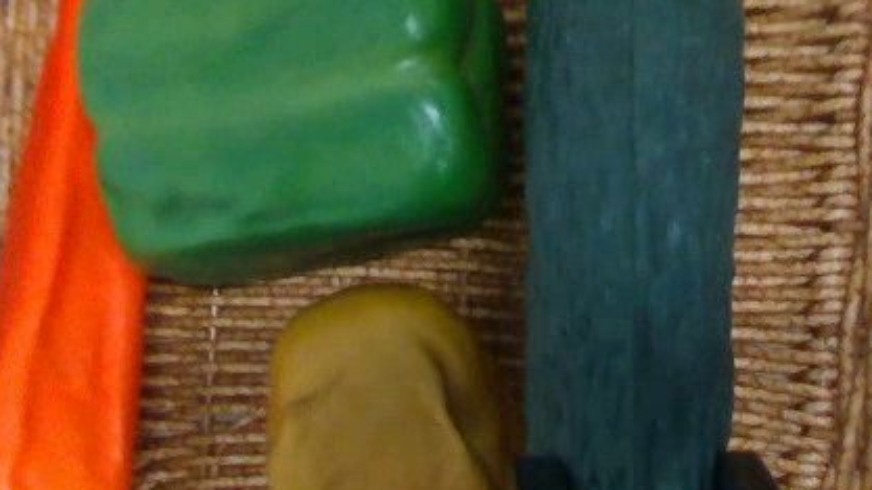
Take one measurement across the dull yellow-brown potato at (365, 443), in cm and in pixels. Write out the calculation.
Physical size ≈ 4.5 cm
Opposite edges: (268, 460), (501, 420)
Size in pixels = √((501 - 268)² + (460 - 420)²) = 236 px
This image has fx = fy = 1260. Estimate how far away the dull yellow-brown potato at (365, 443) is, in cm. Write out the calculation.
Depth = focal length · physical size / size in pixels = 1260 · 4.5 / 236 = 24.0 cm
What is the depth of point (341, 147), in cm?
23.6
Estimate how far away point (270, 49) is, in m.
0.24
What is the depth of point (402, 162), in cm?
23.5
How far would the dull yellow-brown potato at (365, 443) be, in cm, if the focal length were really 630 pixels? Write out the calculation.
Depth = focal length · physical size / size in pixels = 630 · 4.5 / 236 = 12.0 cm
